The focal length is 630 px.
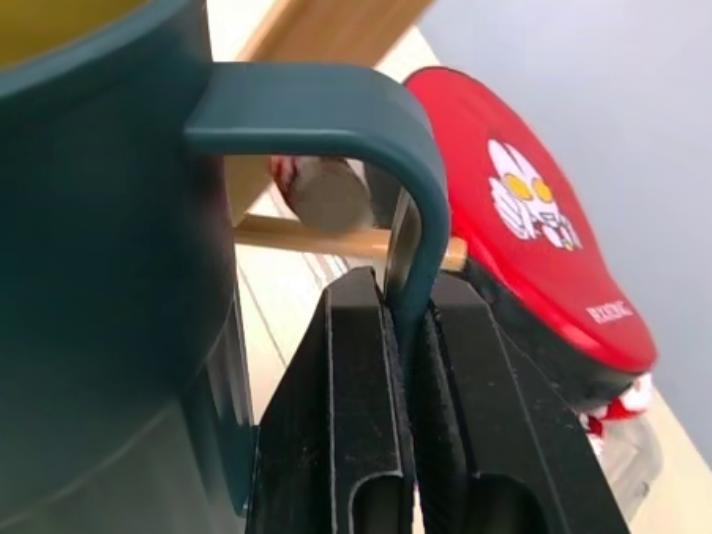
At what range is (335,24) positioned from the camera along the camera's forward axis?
0.389 feet

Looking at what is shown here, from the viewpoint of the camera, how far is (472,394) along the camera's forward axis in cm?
6.6

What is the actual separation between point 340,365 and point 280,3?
3.34 inches

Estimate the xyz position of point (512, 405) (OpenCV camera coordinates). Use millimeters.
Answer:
(16, 14, 66)

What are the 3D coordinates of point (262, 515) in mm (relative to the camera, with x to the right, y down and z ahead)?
(-9, 23, 59)

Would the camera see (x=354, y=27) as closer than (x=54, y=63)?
No

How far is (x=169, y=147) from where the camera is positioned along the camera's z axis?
0.207ft

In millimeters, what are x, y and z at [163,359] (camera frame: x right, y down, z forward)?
(-23, 11, 73)

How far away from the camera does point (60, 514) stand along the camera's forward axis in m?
0.077

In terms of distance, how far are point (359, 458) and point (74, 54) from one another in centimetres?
4.5

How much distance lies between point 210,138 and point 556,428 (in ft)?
0.153

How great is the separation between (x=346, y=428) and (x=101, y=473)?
36mm

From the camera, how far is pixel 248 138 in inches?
2.58

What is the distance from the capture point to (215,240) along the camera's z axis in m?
0.074

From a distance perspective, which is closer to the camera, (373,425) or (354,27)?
(373,425)

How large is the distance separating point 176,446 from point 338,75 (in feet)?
0.174

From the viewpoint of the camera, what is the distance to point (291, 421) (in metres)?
0.066

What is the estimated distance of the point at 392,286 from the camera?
3.07 inches

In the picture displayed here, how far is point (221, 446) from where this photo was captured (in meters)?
0.093

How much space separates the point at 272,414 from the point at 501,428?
0.96 inches
